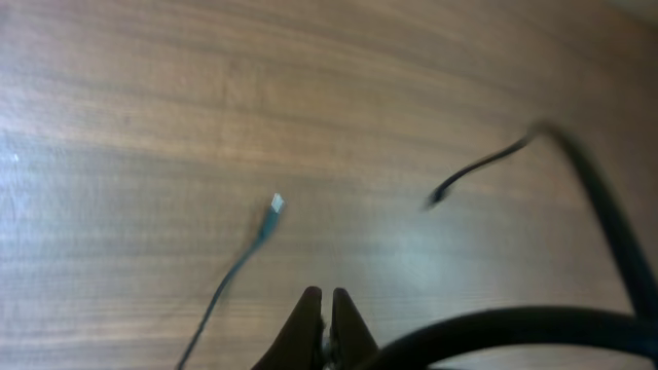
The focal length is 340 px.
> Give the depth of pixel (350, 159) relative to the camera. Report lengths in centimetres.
The depth is 35.6 centimetres.
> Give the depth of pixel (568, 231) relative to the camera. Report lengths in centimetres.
Roughly 49.0 centimetres.
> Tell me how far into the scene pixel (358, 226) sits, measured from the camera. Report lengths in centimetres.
Roughly 35.0 centimetres.
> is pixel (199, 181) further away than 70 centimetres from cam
No
